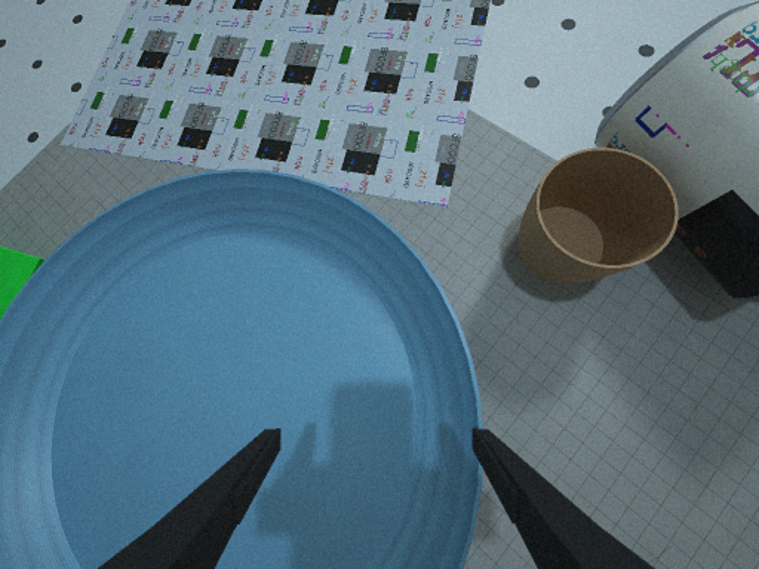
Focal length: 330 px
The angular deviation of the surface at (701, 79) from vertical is 54°.
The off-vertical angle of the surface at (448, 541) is 43°.
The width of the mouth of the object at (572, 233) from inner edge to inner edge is 2 in.
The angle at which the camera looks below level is 75°.
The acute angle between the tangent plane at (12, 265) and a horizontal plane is 0°.
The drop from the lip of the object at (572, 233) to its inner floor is 2 in.
